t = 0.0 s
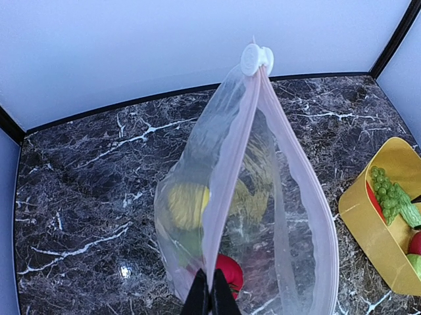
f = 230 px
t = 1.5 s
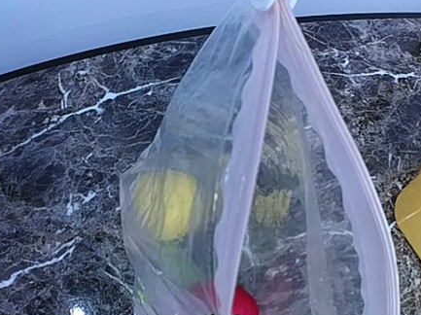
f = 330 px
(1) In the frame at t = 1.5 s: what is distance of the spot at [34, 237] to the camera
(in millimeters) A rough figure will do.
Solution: 362
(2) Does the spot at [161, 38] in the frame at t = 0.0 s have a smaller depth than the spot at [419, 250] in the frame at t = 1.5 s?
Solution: No
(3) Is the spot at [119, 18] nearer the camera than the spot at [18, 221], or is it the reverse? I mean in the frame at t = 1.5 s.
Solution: spot at [18, 221]
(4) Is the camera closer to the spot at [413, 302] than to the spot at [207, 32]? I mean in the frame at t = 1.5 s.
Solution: Yes
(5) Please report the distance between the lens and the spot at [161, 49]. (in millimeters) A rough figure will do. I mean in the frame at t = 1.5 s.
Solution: 496
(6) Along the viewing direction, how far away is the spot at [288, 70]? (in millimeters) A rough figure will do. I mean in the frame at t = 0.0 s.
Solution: 578
